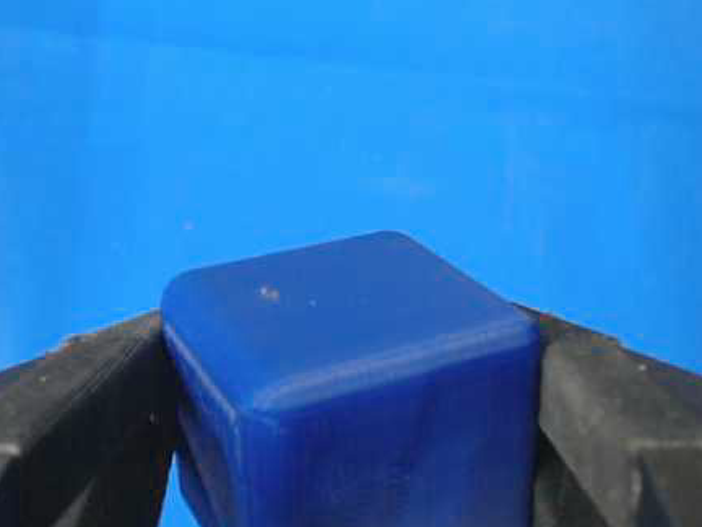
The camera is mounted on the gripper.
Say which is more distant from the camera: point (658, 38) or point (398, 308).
Point (658, 38).
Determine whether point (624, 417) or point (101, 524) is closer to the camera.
Point (624, 417).
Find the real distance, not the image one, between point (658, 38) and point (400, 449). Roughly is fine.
0.46 meters.
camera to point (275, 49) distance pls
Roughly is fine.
0.51 meters.
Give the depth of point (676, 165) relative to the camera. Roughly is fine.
0.50 meters.
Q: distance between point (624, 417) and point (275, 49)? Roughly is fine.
0.43 meters.
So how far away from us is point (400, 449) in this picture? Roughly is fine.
0.12 meters.
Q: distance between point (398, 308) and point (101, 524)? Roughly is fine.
0.04 meters.
